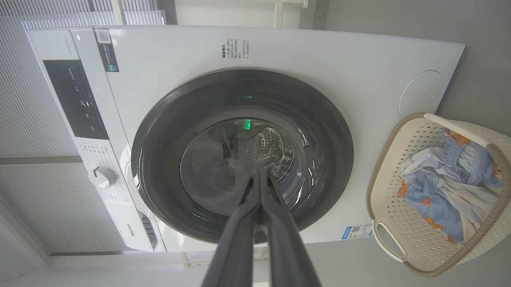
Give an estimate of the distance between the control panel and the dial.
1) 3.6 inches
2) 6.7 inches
2
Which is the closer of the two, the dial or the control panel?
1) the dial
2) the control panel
2
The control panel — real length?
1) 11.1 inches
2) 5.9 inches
2
